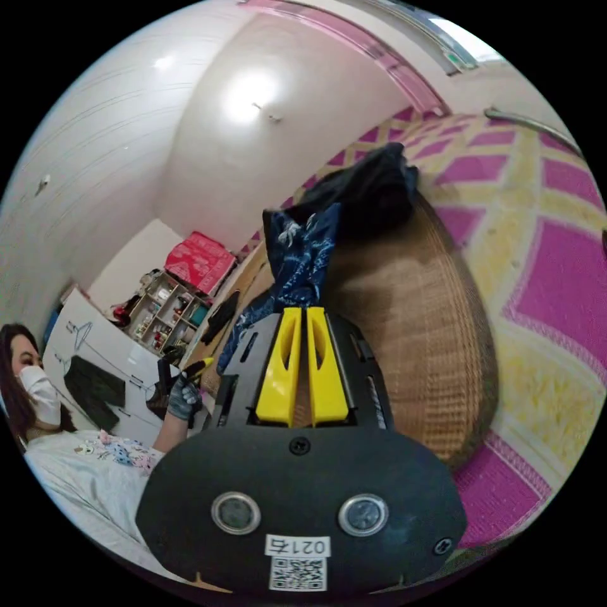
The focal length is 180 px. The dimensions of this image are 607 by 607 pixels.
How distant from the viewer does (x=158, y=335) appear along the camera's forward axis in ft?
7.414

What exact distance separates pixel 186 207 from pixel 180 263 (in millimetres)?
958

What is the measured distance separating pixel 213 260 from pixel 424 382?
10.386ft

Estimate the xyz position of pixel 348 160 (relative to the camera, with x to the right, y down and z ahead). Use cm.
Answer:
(39.1, -132.1, 126.5)

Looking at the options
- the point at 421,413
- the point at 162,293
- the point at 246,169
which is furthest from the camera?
the point at 162,293

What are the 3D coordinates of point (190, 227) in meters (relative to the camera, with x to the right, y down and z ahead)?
(-2.083, -1.466, 2.674)

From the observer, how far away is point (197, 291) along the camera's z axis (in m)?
2.602

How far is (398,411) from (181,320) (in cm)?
316.4

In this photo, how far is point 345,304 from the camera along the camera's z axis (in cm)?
32.9

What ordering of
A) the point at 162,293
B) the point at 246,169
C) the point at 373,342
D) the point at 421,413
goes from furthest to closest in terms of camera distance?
the point at 162,293
the point at 246,169
the point at 373,342
the point at 421,413

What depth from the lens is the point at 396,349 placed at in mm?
203

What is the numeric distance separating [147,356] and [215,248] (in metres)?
2.009

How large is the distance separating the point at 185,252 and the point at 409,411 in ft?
11.072

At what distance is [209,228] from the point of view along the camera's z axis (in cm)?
261.0

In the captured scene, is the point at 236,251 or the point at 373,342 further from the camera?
the point at 236,251

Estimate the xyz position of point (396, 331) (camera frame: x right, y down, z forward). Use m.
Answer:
(0.121, 0.030, 0.217)

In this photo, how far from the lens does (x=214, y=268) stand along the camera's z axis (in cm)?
269.3

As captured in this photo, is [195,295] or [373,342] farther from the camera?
[195,295]

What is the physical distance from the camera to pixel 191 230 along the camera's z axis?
2722 mm

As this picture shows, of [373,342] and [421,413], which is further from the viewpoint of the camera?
[373,342]

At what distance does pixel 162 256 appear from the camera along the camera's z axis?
261.6 cm

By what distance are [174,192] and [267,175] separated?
5.856 ft

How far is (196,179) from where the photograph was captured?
191.2 centimetres
